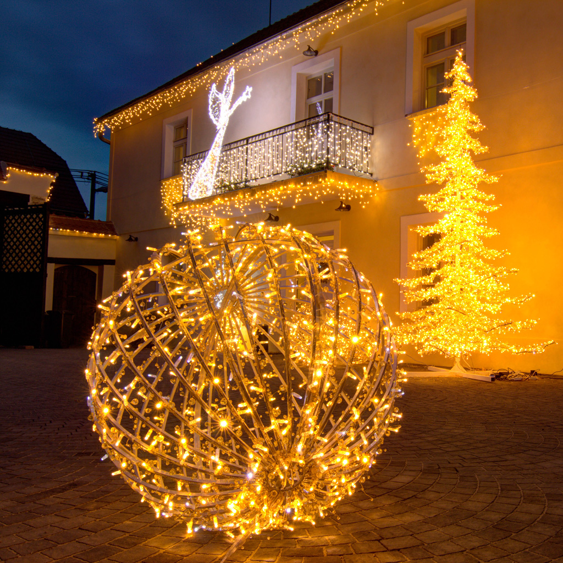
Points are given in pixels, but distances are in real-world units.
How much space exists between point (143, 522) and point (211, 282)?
130cm

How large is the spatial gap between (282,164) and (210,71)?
4.69 m

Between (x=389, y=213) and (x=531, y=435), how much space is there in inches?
263

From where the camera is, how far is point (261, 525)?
2301 millimetres

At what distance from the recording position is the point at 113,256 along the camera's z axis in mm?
18016

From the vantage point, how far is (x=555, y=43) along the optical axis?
8.55 meters

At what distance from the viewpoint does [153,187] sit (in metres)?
16.8

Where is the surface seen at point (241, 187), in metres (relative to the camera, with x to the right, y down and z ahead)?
(-0.95, -2.24, 12.49)

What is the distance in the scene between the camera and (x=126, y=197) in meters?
18.0

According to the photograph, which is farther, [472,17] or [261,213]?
[261,213]

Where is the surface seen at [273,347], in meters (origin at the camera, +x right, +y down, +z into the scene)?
(-0.20, 1.65, 13.09)

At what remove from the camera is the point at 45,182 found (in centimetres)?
1366

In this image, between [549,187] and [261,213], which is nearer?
[549,187]

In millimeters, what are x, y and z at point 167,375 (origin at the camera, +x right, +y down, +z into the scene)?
(-1822, 1497, 8391)

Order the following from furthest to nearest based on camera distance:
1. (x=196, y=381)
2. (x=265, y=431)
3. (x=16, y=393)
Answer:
(x=16, y=393), (x=196, y=381), (x=265, y=431)

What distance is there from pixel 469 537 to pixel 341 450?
30.3 inches

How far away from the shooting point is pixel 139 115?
17703 millimetres

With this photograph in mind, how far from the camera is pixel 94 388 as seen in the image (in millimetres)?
2408

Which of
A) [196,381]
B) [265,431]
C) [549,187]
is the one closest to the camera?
[265,431]

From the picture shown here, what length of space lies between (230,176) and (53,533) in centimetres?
1131

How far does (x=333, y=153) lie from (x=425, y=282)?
11.5 feet

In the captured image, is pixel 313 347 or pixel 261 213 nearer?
pixel 313 347

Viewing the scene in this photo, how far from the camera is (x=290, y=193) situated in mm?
11539
